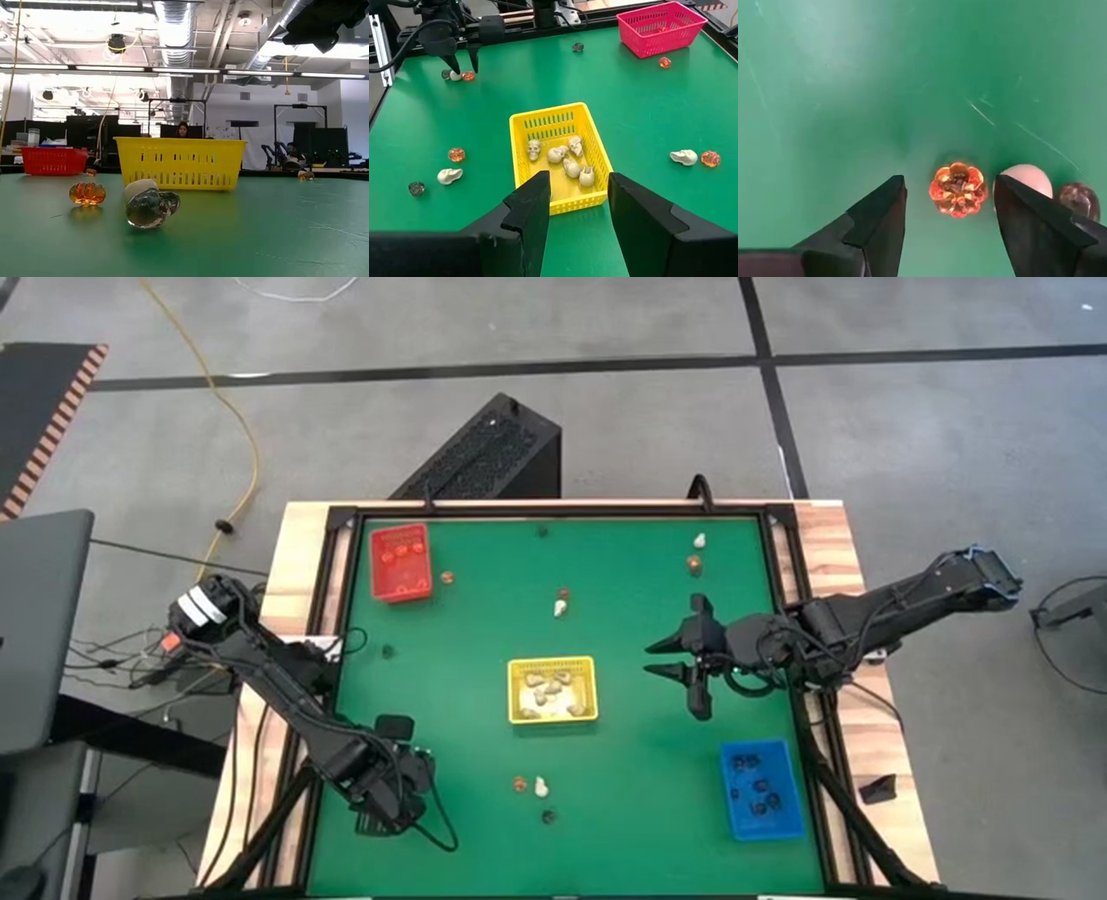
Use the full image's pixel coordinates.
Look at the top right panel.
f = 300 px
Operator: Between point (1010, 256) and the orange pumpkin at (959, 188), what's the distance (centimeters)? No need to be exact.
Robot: Around 4 cm
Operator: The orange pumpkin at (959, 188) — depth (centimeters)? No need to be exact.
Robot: Around 12 cm
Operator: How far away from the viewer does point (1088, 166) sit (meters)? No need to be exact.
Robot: Around 0.13 m
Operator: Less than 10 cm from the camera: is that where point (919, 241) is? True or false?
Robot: False
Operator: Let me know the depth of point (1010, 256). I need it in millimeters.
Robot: Around 93 mm
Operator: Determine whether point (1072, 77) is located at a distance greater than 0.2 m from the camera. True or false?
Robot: False
